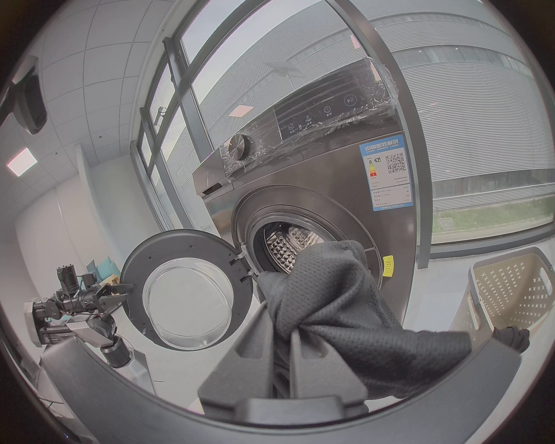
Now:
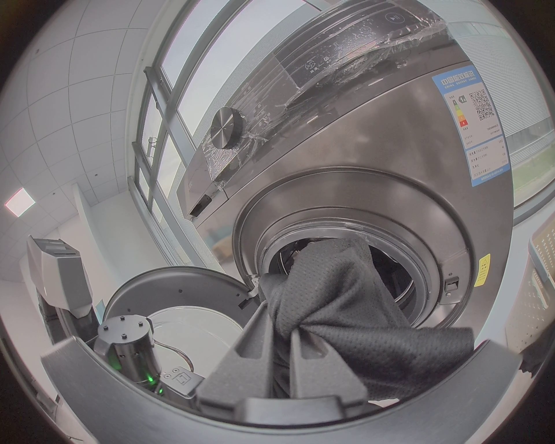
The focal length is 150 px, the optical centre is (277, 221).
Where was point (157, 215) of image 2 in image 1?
[155, 181]
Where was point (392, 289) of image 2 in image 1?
hidden
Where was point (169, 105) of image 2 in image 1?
[184, 79]
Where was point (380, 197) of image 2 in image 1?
[320, 206]
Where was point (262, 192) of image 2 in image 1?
[257, 189]
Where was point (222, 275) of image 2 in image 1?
[220, 240]
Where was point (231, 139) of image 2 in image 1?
[241, 156]
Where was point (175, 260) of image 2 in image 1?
[167, 225]
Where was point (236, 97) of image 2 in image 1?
[247, 128]
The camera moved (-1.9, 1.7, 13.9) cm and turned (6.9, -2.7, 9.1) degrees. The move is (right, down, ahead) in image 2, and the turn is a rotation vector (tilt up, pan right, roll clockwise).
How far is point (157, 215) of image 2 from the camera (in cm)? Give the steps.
In image 1: (155, 181)
Lens distortion: too large to triangulate
Estimated depth ≈ 278.9 cm
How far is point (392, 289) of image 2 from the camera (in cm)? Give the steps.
In image 1: hidden, so can't triangulate
Estimated depth ≈ 34.5 cm
